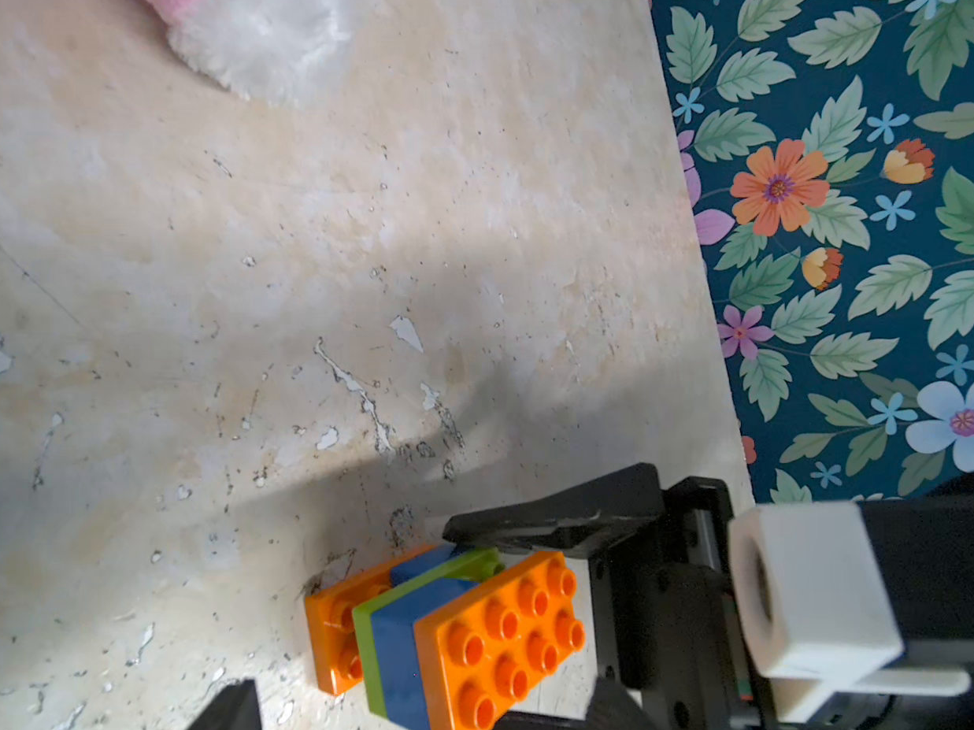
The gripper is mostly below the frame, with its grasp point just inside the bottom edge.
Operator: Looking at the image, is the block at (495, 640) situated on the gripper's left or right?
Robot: right
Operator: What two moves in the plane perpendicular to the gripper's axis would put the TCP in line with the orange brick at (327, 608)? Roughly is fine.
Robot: left 4cm / down 5cm
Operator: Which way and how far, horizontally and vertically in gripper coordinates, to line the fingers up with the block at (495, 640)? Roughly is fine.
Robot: right 2cm / down 3cm
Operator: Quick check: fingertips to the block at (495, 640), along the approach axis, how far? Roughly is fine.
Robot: 4cm
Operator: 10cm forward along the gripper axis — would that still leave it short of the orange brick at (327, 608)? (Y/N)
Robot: N
